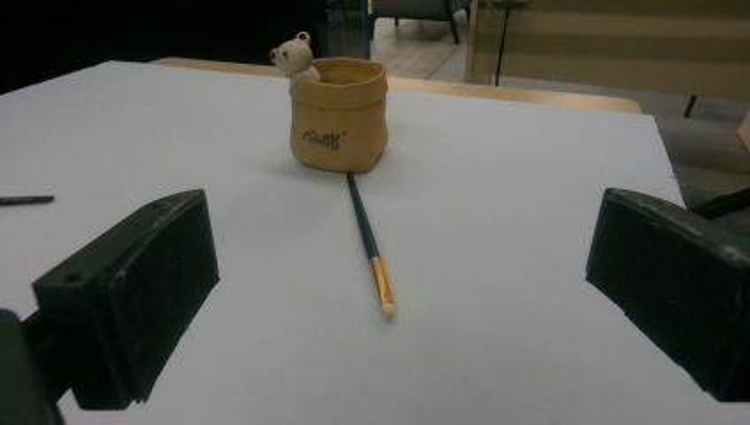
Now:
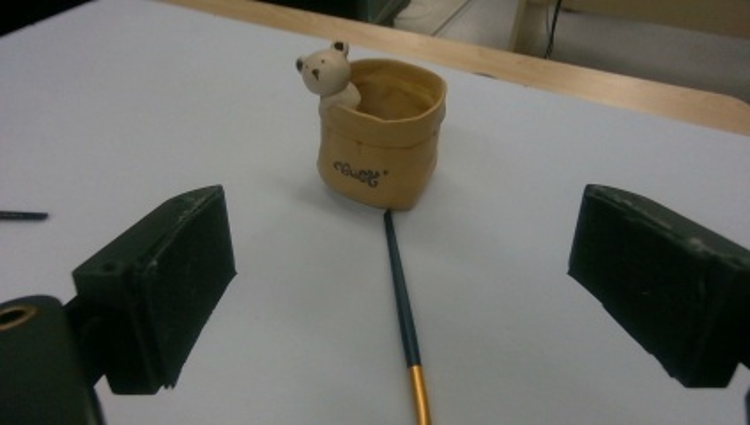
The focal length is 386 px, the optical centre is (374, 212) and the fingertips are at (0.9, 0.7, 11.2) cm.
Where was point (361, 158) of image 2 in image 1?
[324, 123]
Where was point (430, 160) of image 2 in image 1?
[380, 126]
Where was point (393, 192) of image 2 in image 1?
[352, 153]
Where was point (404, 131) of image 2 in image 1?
[355, 93]
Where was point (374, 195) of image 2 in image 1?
[336, 159]
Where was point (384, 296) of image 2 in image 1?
[350, 232]
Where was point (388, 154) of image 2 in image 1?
[345, 116]
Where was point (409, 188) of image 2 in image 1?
[365, 149]
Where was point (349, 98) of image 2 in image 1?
[312, 75]
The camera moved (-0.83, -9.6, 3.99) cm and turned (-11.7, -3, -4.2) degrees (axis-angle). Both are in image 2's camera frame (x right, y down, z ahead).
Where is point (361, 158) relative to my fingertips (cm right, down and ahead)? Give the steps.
In image 1: (324, 123)
Lens distortion: small
With the camera's turn undone = (324, 123) rotated by (11.7, 3, 4.2) degrees = (352, 32)
Disparity in y = 32 − 158 = -126 px
Pixels from centre = 32 − 212 = -180 px
Depth = (focal length × move down − pixels from centre × move ahead) ÷ disparity = (386 × (-9.6) − (-180) × 3.99) ÷ (-126) = (-3705.6 − (-718.2)) ÷ (-126) = -2987.4 ÷ (-126) = 23.7 cm
Right of the camera = (x − centre x) × depth ÷ focal length = (361 − 374) × 23.7 ÷ 386 = -0.8 cm
Down from the camera = (y − centre y) × depth ÷ focal length = (158 − 212) × 23.7 ÷ 386 = -3.3 cm
Offset = (right, down, depth) − fingertips = (-0.8, -3.3, 23.7) − (0.9, 0.7, 11.2) = (-1.7, -4.0, 12.5) cm
Between the fingers? no
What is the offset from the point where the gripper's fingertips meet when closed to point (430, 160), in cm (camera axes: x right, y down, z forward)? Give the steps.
In image 1: (380, 126)
Lens distortion: small
With the camera's turn undone = (380, 126) rotated by (11.7, 3, 4.2) degrees = (411, 39)
Disparity in y = 39 − 160 = -121 px
Pixels from centre = 39 − 212 = -173 px
Depth = (focal length × move down − pixels from centre × move ahead) ÷ disparity = (386 × (-9.6) − (-173) × 3.99) ÷ (-121) = (-3705.6 − (-690.27)) ÷ (-121) = -3015.33 ÷ (-121) = 24.9 cm
Right of the camera = (x − centre x) × depth ÷ focal length = (430 − 374) × 24.9 ÷ 386 = 3.6 cm
Down from the camera = (y − centre y) × depth ÷ focal length = (160 − 212) × 24.9 ÷ 386 = -3.4 cm
Offset = (right, down, depth) − fingertips = (3.6, -3.4, 24.9) − (0.9, 0.7, 11.2) = (2.7, -4.1, 13.7) cm
Between the fingers? no
